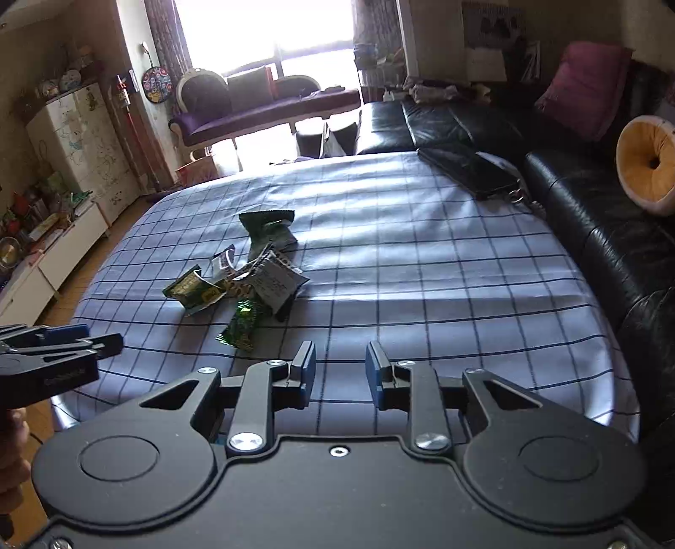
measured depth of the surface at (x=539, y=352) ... 21.4 centimetres.
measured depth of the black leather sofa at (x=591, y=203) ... 70.5 centimetres.
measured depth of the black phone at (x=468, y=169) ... 40.2 centimetres.
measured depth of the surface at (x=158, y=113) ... 217.8 centimetres.
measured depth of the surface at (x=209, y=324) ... 29.5 centimetres.
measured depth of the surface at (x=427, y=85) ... 167.0 centimetres.
